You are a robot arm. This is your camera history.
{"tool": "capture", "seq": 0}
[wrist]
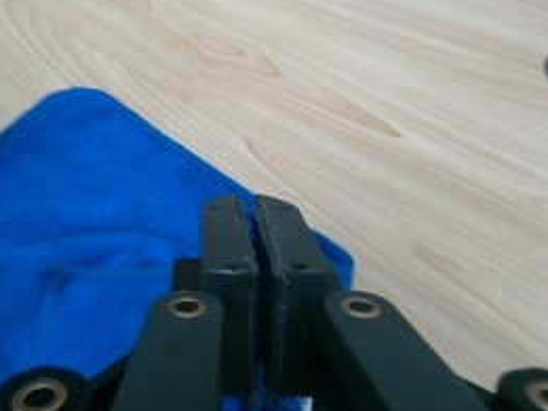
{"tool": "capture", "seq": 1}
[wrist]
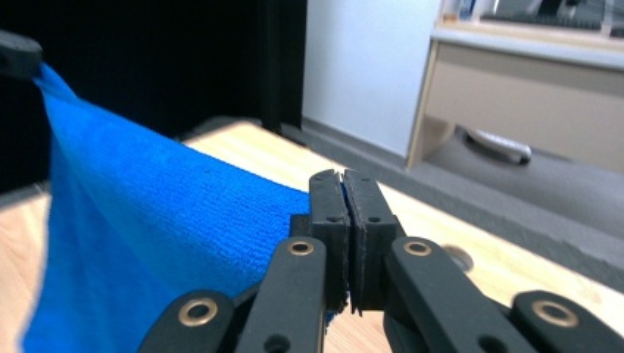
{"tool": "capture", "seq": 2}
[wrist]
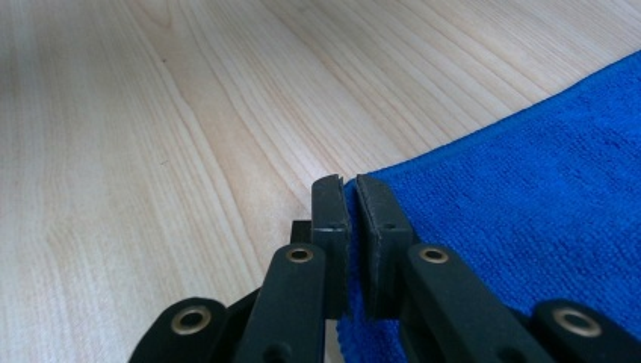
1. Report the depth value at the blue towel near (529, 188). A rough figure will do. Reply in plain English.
The blue towel near (529, 188) sits about 100 millimetres away.
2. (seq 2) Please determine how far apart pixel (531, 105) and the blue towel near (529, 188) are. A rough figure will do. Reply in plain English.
Best guess: 63 millimetres.
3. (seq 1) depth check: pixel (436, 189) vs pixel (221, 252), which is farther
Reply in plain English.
Pixel (436, 189) is farther.
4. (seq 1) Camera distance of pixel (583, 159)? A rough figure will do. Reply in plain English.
I'd say 1206 millimetres.
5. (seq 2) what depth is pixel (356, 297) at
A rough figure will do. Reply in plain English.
Somewhere near 85 millimetres.
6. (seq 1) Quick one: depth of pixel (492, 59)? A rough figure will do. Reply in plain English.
About 1279 millimetres from the camera.
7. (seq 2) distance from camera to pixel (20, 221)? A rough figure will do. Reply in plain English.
Roughly 127 millimetres from the viewpoint.
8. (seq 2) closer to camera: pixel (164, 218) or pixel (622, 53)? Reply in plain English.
Pixel (164, 218) is in front.
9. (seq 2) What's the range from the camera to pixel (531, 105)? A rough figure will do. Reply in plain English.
Depth: 144 millimetres.
